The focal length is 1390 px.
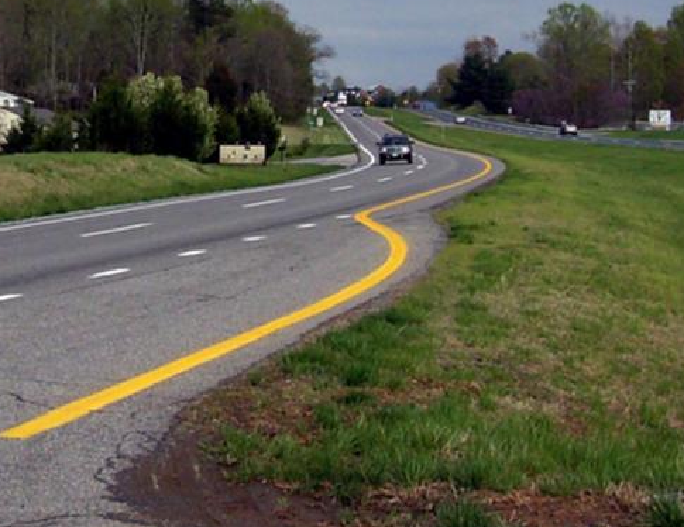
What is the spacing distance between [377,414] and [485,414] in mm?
818

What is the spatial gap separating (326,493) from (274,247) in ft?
44.7

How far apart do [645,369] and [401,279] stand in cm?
425

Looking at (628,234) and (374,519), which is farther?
(628,234)

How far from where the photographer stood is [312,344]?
36.0 feet

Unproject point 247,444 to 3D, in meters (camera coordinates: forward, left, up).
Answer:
(7.79, 0.53, -1.01)

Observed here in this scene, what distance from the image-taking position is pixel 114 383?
962cm

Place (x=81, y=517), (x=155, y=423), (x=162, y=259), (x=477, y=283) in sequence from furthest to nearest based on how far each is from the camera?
(x=162, y=259) > (x=477, y=283) > (x=155, y=423) > (x=81, y=517)

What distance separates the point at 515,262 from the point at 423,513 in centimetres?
1101

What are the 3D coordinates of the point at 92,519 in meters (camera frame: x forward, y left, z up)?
(6.46, 1.16, -1.18)

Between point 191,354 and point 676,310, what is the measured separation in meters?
7.25

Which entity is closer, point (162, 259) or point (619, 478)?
point (619, 478)

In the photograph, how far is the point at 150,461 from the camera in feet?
24.6

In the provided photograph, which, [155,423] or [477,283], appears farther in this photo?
[477,283]

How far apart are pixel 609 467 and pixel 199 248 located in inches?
523

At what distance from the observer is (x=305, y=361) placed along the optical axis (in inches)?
400

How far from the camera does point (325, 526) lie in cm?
647

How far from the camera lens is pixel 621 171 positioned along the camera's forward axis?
54.5 metres

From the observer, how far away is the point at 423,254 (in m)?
19.2

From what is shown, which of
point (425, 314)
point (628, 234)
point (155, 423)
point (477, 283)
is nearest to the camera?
point (155, 423)

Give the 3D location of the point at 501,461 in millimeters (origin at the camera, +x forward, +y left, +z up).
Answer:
(7493, -852, -1059)

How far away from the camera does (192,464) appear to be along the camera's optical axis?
24.6 ft

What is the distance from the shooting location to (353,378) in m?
9.62
